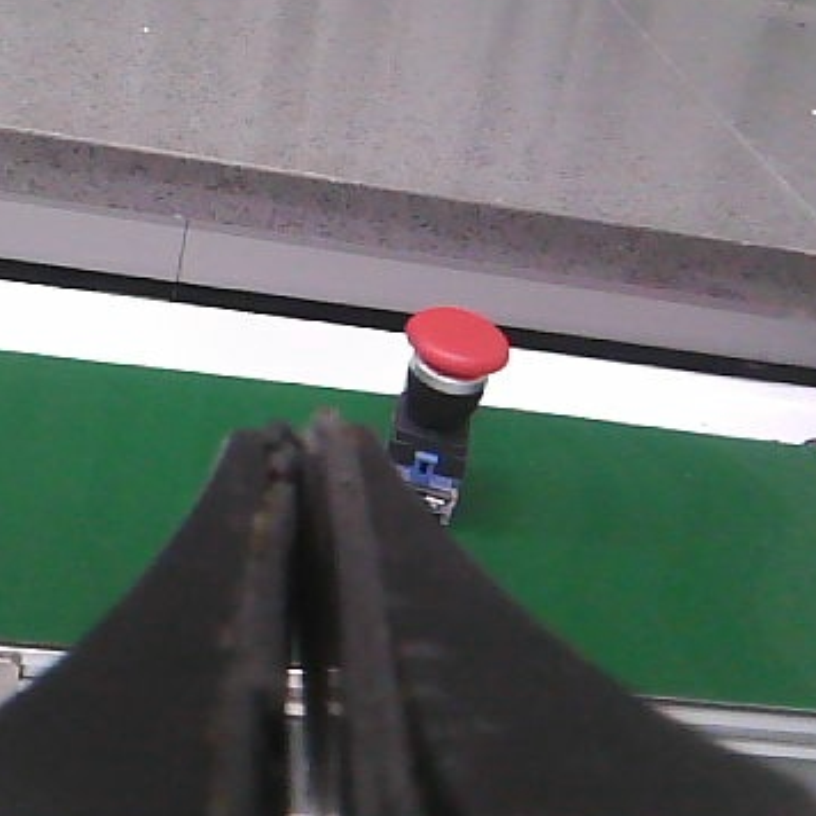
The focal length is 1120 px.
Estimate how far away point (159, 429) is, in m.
0.447
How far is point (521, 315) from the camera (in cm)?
67.8
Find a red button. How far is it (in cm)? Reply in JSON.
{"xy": [457, 340], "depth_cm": 37.0}
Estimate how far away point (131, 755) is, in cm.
6.0
